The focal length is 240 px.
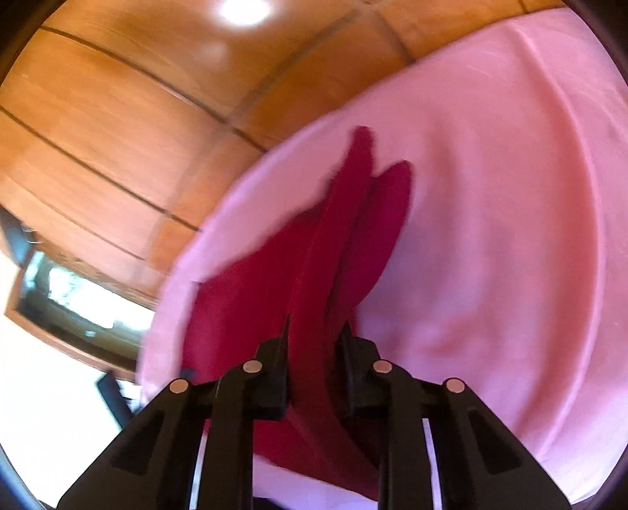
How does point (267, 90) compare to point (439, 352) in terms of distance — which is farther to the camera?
point (267, 90)

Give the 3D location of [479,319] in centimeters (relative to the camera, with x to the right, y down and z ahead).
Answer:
(9.8, 3.3, 11.2)

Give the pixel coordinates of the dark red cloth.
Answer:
[338,251]

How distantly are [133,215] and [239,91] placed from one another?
54.2cm

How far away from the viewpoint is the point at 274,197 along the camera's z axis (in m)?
0.417

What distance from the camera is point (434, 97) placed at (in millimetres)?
214

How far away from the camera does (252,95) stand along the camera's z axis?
1.287 feet

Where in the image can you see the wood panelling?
(118, 130)

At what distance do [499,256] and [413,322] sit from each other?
71 millimetres

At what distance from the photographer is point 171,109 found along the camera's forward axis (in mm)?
389

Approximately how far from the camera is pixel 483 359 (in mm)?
100

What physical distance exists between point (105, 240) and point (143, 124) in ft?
1.900

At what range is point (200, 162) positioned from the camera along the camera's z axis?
51.7 centimetres

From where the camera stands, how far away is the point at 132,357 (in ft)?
8.498

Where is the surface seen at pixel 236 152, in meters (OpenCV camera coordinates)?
(-0.173, -0.255, 0.506)

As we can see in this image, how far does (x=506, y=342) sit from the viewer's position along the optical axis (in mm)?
94

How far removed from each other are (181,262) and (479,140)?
85.4 centimetres

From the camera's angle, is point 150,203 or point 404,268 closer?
point 404,268

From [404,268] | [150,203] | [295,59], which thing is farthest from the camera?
[150,203]
